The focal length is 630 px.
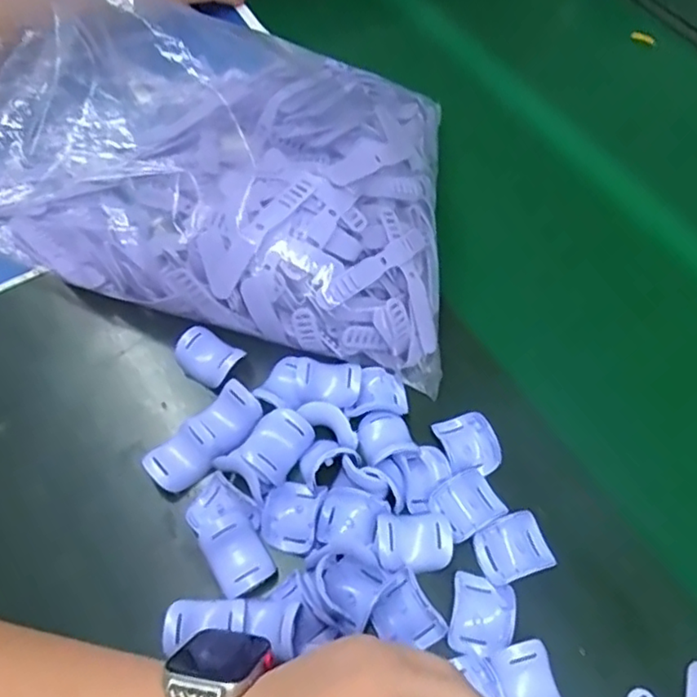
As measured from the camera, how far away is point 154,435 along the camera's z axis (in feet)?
1.238

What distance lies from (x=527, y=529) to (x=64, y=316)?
324mm

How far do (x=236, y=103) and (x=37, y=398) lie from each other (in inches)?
10.29

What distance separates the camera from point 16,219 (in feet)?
1.496

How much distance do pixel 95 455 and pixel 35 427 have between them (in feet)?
0.143

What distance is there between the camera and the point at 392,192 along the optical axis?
0.417 meters

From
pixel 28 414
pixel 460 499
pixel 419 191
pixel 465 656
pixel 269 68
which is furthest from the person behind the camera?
pixel 269 68

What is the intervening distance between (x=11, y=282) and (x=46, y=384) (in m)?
0.087

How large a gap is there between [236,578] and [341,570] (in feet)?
0.177

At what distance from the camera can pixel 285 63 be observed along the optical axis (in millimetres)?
492

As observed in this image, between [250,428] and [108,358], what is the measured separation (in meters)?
0.111

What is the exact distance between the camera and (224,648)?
0.280 meters

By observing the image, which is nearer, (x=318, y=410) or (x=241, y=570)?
(x=241, y=570)

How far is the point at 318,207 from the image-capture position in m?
0.372

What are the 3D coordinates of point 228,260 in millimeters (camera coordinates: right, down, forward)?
(-70, -51, 366)

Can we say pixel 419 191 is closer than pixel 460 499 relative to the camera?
No

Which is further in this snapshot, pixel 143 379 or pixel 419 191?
pixel 419 191

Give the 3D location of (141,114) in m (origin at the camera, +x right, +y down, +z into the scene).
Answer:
(-0.169, -0.191, 0.519)

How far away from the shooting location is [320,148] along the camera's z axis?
17.70 inches

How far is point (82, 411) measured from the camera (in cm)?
38.6

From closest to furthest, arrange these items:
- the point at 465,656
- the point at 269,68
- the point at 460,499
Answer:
the point at 465,656 < the point at 460,499 < the point at 269,68

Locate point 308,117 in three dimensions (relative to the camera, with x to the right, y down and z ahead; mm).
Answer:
(-30, -170, 466)

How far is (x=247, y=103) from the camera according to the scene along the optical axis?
482 mm
